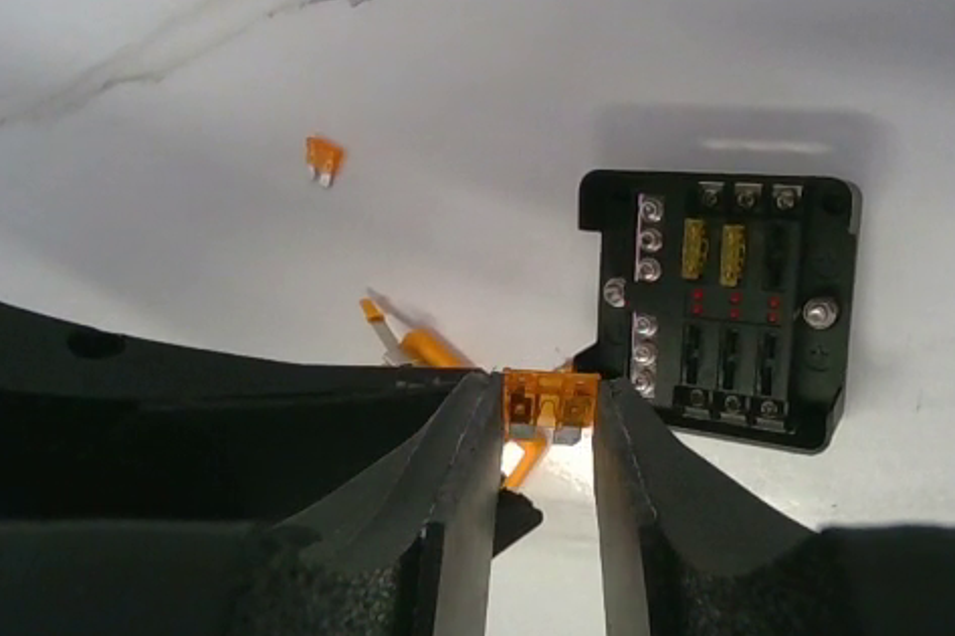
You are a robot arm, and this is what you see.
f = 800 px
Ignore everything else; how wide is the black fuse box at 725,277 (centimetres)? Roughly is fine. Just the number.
8
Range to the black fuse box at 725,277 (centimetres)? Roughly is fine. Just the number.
25
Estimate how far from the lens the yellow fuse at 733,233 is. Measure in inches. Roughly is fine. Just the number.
10
